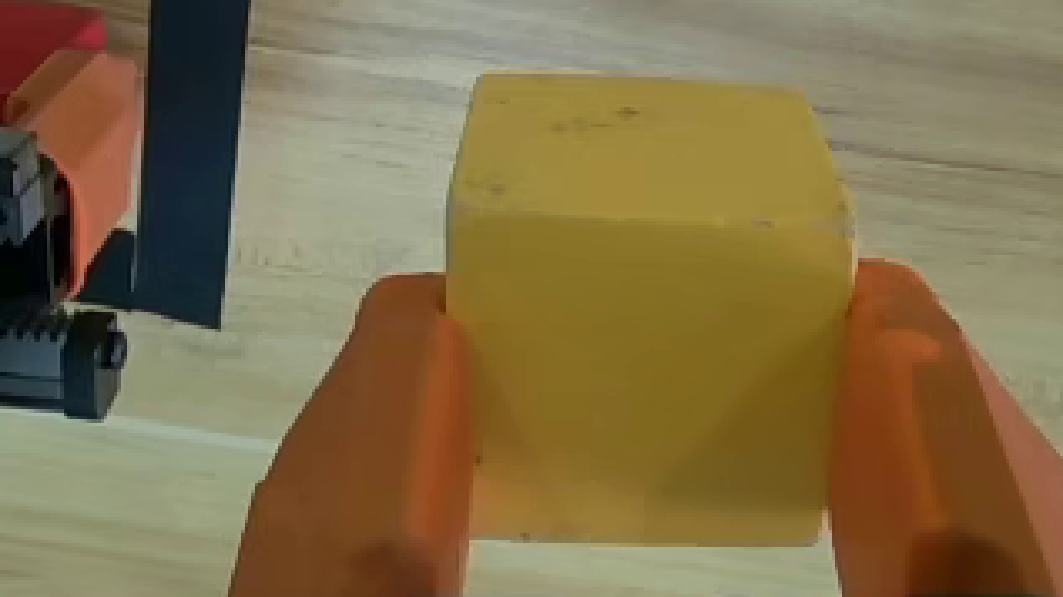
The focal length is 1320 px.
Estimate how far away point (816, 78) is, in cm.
27.1
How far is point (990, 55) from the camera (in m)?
0.27
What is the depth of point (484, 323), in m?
0.13
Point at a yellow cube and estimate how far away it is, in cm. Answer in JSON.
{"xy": [645, 229], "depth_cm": 12.9}
